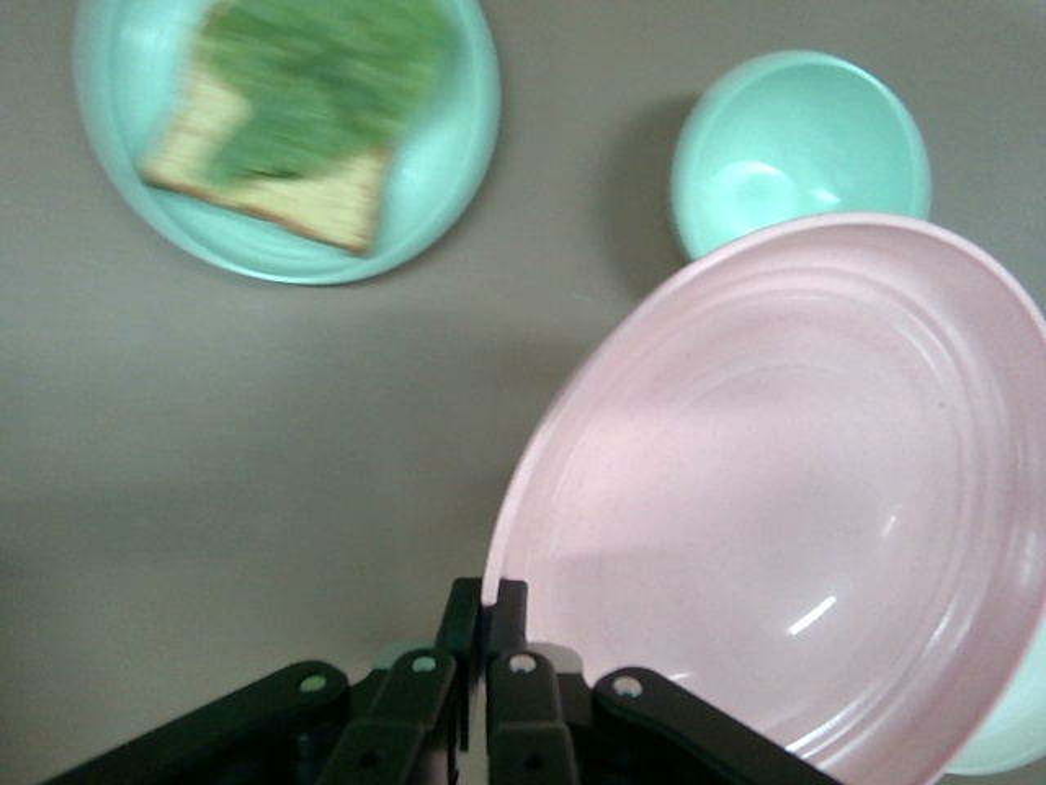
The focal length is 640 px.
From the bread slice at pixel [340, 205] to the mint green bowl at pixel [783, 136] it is 249 mm.
